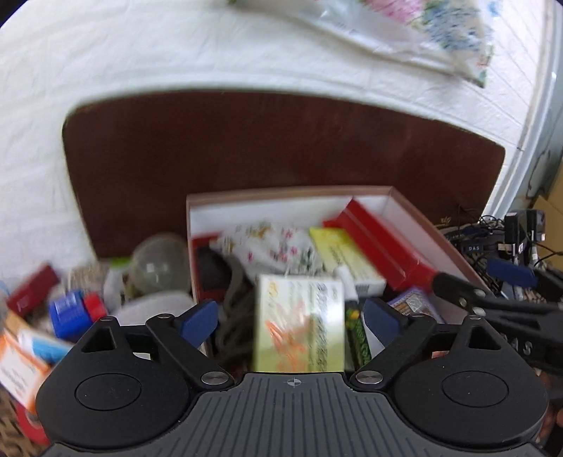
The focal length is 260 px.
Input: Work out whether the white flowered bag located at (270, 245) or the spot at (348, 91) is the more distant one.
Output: the spot at (348, 91)
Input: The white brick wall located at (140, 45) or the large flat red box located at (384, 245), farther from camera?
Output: the large flat red box
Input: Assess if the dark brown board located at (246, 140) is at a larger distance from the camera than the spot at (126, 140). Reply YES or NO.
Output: YES
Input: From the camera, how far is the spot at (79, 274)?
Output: about 258mm
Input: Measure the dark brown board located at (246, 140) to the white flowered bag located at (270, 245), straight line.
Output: about 125mm
